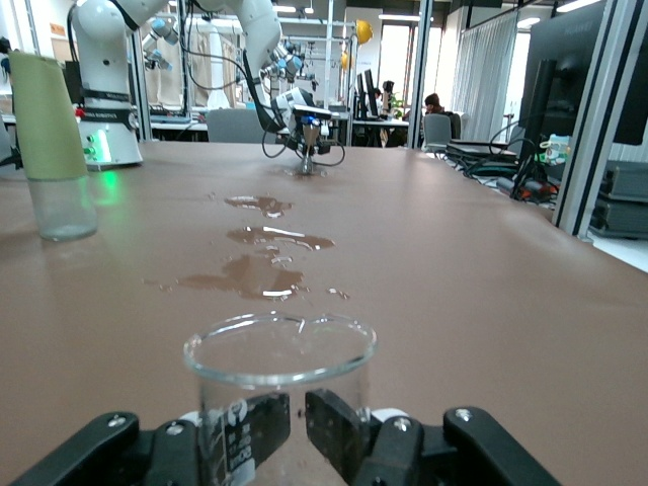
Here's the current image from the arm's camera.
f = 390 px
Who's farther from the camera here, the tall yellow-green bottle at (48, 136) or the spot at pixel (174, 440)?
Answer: the tall yellow-green bottle at (48, 136)
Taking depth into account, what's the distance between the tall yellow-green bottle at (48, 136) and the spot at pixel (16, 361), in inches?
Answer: 13 in
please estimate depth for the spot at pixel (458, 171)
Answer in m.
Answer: 1.23 m
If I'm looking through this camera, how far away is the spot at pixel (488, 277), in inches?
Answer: 19 in
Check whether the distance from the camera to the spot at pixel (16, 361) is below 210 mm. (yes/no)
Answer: no
